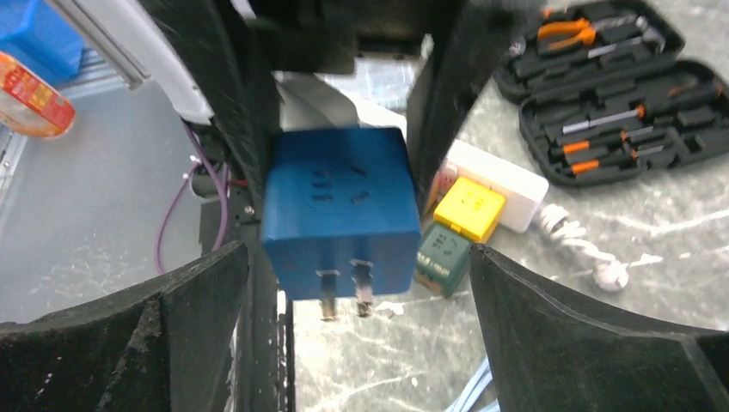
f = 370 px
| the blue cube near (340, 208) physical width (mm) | 58 |
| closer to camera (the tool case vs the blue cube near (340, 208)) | blue cube |
